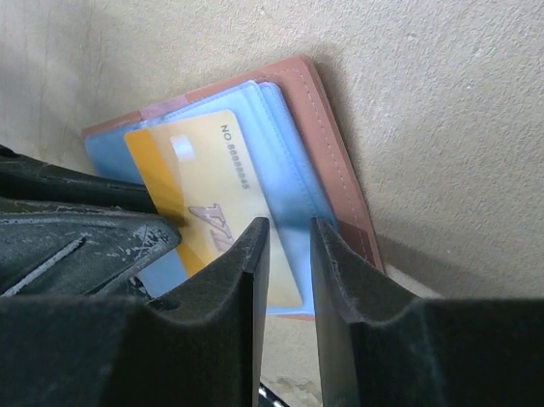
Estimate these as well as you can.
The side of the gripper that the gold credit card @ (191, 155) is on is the left.
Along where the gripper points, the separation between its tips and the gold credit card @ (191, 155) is 2.3 centimeters.
